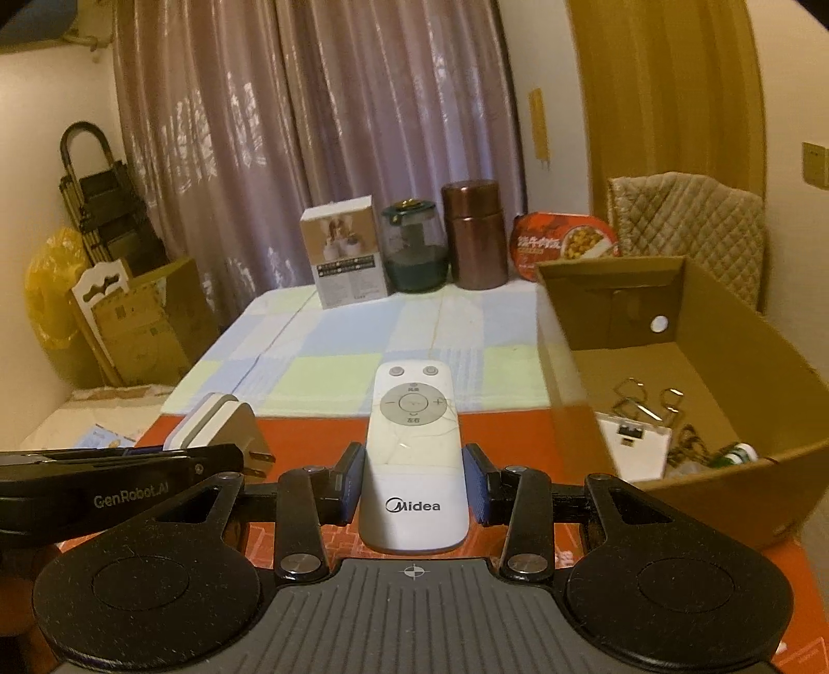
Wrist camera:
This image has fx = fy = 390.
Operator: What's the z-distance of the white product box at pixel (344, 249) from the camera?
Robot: Roughly 0.684 m.
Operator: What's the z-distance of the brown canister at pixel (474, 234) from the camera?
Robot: Roughly 0.659 m.
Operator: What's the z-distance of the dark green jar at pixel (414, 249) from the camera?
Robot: Roughly 0.695 m.
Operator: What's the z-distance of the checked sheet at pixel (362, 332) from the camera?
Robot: Roughly 0.639 m.
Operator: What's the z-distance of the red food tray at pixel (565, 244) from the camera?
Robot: Roughly 0.637 m.
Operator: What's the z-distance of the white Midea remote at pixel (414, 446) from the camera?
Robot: Roughly 0.143 m.
